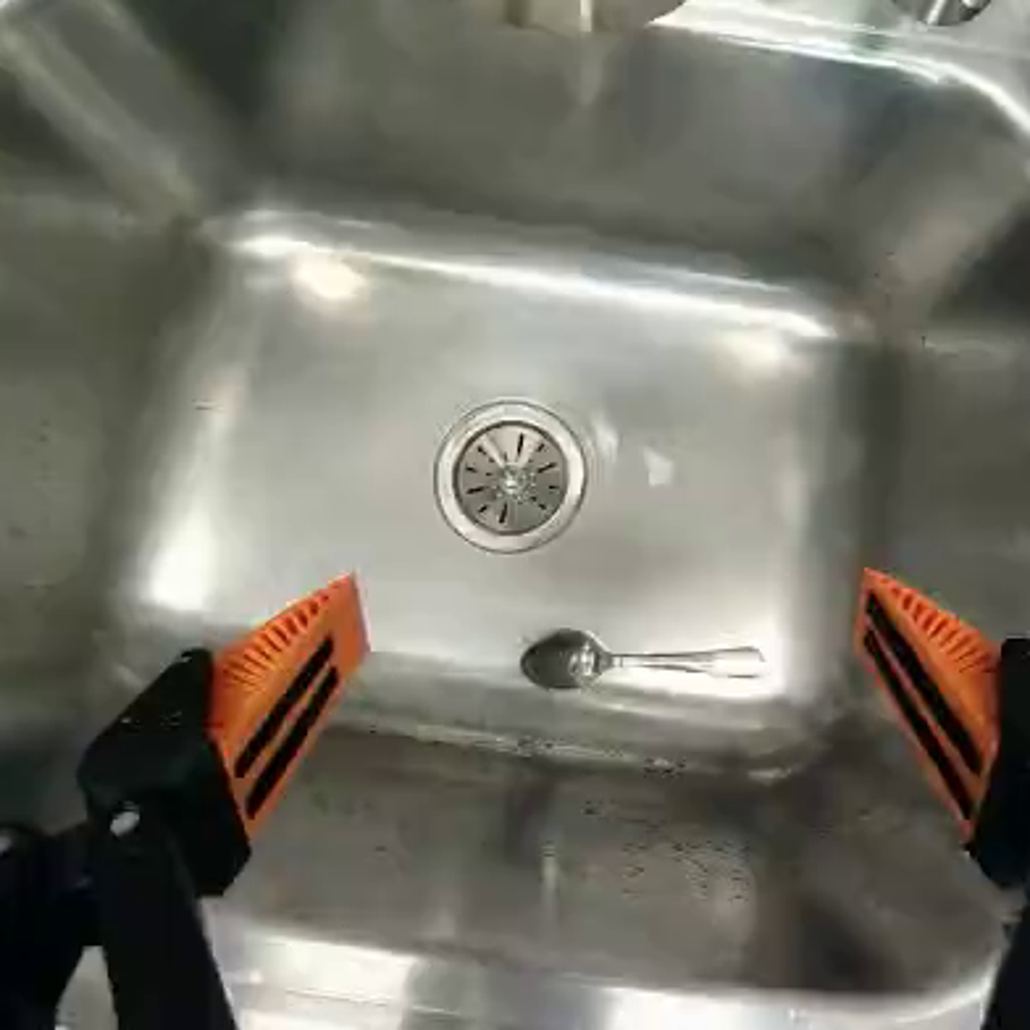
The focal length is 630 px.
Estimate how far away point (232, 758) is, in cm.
11.9
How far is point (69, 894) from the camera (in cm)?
10.2
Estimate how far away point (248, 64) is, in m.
0.354
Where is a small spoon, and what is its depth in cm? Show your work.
Pixel: (566, 658)
Edges: (521, 660), (763, 660)
Span in pixels = 763 - 521 = 242 px
True span: about 16.6 cm
Distance = focal length * true span / span in pixels = 630 * 16.6 / 242 = 43.2 cm
